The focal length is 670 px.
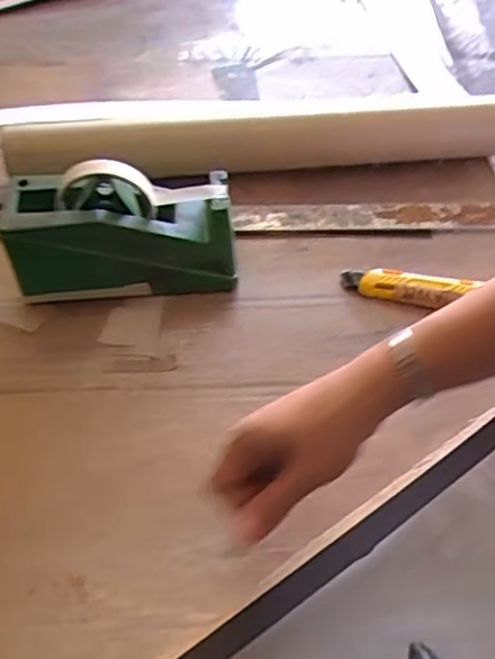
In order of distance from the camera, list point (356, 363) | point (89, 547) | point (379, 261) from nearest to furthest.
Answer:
point (356, 363)
point (89, 547)
point (379, 261)

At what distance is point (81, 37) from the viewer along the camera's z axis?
968mm

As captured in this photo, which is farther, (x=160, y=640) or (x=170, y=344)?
(x=170, y=344)

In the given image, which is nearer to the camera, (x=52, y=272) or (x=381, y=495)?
(x=381, y=495)

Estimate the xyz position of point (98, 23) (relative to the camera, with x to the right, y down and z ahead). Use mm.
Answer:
(-213, -440, 962)

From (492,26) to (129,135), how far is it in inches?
87.29

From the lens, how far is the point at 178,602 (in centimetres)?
46.2

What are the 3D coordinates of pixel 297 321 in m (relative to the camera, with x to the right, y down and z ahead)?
(0.046, -0.008, 0.615)

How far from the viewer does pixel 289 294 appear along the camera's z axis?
0.63 meters

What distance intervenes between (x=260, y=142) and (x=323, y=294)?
0.19 meters

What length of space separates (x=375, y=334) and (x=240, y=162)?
0.844 feet

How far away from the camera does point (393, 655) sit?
430 millimetres

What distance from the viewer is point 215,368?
58.6 cm

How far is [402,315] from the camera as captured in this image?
60.4cm

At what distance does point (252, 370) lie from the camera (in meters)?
0.58

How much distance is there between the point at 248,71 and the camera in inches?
34.74

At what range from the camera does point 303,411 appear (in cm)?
40.9

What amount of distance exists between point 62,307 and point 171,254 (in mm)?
117

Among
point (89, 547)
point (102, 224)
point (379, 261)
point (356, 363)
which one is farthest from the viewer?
point (379, 261)

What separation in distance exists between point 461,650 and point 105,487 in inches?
11.04

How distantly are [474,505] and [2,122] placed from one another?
0.60 meters

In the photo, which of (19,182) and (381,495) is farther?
(19,182)

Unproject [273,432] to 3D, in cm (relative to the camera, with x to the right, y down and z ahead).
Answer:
(1.6, 6.3, 40.9)
